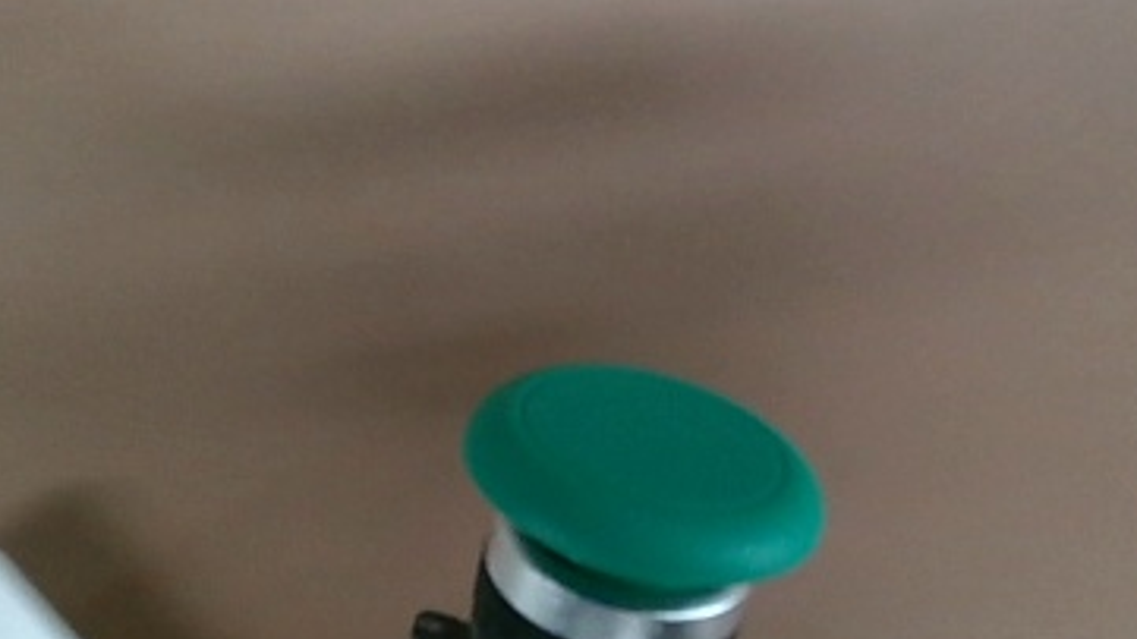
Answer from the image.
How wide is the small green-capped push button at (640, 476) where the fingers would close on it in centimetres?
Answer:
3.9
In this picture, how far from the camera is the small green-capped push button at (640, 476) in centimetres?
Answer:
12.8
